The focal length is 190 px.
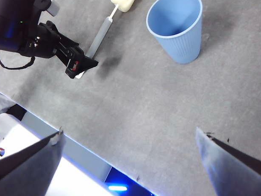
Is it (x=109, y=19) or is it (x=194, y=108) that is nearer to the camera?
(x=194, y=108)

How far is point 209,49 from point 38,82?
43.7 centimetres

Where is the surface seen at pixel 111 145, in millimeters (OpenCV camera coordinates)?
(-37, 95, 379)

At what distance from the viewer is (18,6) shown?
287 mm

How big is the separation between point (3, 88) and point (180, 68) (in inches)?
20.90

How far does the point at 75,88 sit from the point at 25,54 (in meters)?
0.147

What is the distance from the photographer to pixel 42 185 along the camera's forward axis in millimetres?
103

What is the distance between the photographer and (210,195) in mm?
286

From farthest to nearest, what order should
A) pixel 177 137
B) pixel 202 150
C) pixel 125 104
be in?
pixel 125 104 > pixel 177 137 > pixel 202 150

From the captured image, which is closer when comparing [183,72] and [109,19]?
[183,72]

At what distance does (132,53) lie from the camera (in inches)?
16.86

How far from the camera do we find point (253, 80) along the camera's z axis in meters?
0.309

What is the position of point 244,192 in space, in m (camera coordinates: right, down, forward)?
(0.053, 0.044, 0.087)

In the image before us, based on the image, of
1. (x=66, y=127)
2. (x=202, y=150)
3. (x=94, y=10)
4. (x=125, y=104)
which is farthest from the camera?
(x=94, y=10)

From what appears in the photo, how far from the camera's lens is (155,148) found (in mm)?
341

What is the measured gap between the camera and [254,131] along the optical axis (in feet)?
0.941

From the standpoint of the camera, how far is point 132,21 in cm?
45.6

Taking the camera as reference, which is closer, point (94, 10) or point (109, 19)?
point (109, 19)

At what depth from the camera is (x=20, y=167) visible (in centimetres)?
8.5

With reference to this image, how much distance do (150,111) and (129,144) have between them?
0.243ft

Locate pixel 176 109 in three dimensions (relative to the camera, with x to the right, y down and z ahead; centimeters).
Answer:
(8.4, 2.1, 34.7)

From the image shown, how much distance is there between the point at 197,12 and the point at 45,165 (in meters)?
0.285

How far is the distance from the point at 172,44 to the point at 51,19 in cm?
46.1
